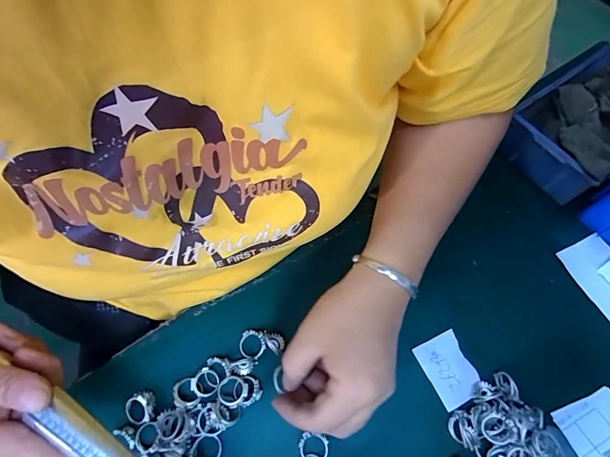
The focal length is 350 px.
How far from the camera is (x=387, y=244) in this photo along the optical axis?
0.273 metres

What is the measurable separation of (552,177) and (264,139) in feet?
0.941

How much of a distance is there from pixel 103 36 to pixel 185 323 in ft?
0.780

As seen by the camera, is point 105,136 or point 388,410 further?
point 388,410

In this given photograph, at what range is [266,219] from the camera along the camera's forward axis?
0.216 meters

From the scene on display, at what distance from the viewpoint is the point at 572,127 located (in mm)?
322

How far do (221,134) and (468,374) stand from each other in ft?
0.864

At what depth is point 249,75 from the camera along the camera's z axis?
151 millimetres

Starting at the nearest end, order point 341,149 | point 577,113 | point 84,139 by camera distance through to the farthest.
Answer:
1. point 84,139
2. point 341,149
3. point 577,113

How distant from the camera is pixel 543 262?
320 mm

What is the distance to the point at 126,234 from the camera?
20.1 cm

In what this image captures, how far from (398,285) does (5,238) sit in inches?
8.87

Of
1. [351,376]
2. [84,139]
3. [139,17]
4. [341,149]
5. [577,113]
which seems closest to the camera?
[139,17]

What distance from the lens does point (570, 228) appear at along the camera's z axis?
1.083 ft

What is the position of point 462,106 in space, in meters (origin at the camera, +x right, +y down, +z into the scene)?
(0.104, -0.081, 0.232)

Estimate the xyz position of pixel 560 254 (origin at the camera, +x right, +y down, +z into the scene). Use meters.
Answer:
(0.230, 0.024, 0.318)

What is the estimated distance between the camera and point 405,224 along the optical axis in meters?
0.269

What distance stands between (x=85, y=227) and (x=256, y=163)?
10.0cm

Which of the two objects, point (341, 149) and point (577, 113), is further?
point (577, 113)

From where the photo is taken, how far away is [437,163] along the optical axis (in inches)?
10.34

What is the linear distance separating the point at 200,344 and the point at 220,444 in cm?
7.8

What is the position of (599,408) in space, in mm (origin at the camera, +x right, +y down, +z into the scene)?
(226, 138, 271)

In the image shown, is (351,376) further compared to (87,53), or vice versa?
(351,376)
